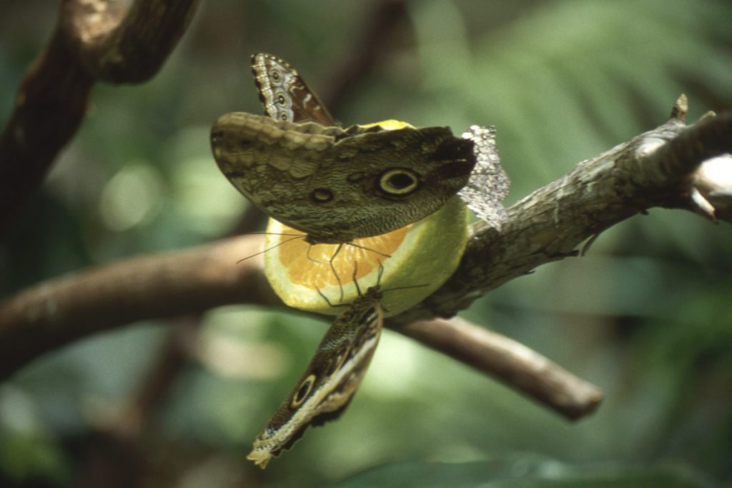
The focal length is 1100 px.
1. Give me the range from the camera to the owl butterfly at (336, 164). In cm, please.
38.7 centimeters
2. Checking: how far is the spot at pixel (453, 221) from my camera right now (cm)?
42.5 centimeters
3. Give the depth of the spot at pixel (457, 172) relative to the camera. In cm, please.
39.2 centimeters
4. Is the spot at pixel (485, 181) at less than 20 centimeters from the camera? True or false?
false
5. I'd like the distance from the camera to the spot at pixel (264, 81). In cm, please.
43.2 centimeters
